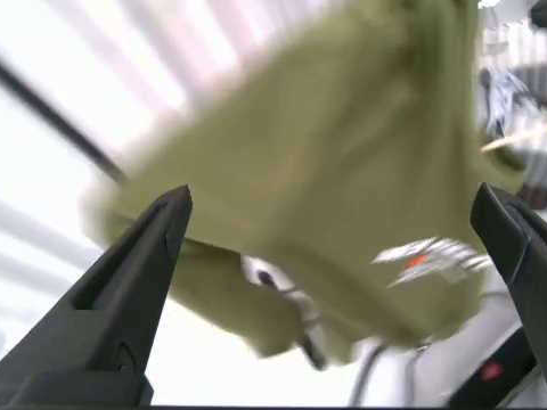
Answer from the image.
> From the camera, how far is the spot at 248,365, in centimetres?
119.4 centimetres
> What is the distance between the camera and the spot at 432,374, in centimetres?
97.9 centimetres
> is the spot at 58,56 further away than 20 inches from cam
yes
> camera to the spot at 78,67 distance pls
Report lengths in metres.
1.127 metres
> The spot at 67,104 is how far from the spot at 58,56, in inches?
5.9 inches
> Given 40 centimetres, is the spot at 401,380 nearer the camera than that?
no
